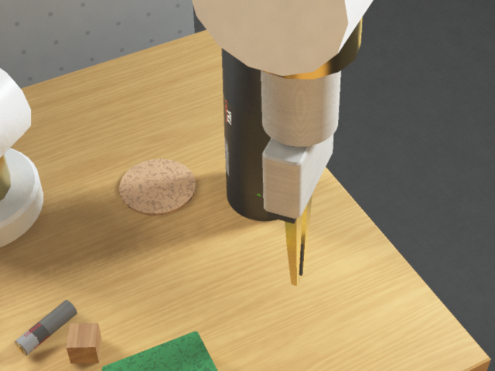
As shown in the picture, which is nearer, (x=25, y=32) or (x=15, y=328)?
(x=15, y=328)

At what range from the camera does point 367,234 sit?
954 millimetres

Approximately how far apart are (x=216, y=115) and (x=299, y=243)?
1.224 ft

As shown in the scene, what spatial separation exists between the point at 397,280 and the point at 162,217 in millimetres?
269

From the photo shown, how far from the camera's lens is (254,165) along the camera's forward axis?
0.907 meters

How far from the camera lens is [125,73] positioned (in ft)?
3.787

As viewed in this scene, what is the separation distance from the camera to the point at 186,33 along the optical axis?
130.4 cm

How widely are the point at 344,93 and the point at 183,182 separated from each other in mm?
1487

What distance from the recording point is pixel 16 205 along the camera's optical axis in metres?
0.940

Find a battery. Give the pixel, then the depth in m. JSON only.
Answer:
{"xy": [46, 327], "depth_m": 0.850}

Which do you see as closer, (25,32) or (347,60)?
(347,60)

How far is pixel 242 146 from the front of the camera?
896 millimetres

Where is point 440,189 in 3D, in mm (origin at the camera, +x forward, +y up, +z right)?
(2165, -11, 481)

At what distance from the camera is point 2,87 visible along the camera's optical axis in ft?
2.916

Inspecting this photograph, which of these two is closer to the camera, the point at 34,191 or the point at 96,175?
the point at 34,191

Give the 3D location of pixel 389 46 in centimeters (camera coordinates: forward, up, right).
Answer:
(257.9, 41.2, 42.1)

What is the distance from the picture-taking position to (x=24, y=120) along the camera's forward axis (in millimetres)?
917

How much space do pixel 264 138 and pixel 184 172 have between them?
6.66 inches
